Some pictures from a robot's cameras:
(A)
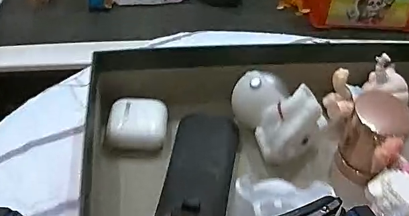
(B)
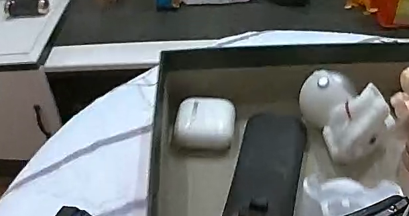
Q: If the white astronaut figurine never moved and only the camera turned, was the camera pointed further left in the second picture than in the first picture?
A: yes
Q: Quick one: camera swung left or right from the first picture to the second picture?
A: left
